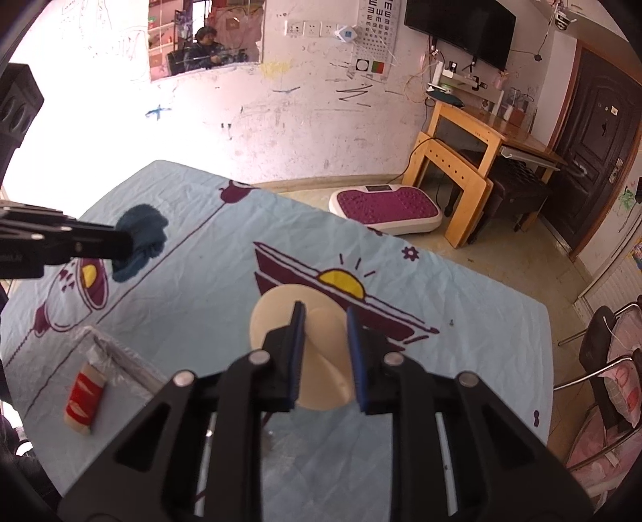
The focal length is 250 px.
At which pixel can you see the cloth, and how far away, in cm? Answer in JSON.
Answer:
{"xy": [141, 237], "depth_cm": 12.4}

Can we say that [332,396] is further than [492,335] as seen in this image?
No

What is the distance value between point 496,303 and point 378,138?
148.9 cm

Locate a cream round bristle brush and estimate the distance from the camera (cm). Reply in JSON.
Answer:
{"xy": [321, 361], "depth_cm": 11.9}

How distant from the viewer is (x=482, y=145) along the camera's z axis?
1510 millimetres

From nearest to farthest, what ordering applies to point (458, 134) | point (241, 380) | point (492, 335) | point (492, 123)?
point (241, 380)
point (492, 335)
point (492, 123)
point (458, 134)

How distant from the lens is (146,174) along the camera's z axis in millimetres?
286

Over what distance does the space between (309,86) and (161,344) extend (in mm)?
1348

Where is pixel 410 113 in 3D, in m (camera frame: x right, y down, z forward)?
(0.548, -0.908, 1.342)

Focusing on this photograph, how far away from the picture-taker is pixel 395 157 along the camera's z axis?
1.583 meters

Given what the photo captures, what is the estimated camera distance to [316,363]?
11.8 cm

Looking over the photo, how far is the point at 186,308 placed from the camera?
0.163m

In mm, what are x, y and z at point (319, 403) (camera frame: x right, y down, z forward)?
(-3, 77, 111)

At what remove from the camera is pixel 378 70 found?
1089 mm

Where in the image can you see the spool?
(85, 396)

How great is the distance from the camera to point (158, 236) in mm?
133

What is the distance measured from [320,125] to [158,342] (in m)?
1.402

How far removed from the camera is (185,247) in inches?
7.97

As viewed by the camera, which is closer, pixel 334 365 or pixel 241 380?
pixel 241 380

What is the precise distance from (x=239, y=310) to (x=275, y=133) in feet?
4.304
